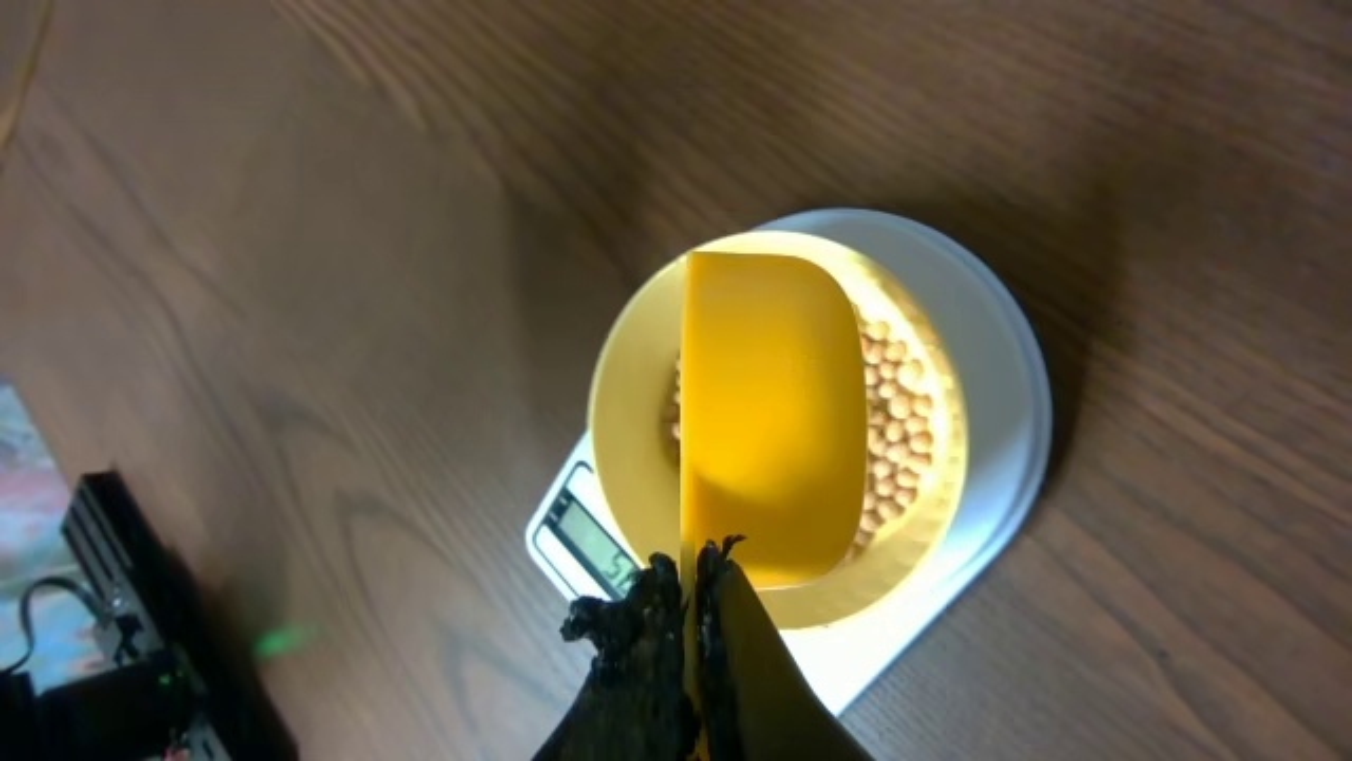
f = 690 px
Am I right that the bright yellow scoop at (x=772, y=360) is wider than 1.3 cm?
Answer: yes
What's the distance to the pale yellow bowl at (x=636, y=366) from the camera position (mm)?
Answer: 242 mm
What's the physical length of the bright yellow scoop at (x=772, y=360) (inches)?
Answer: 2.3 in
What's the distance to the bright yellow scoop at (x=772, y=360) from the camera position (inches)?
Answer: 4.7 in
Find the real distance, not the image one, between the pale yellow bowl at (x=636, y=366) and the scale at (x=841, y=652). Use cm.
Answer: 13.0 cm
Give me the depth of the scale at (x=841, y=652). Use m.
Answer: 0.252 m
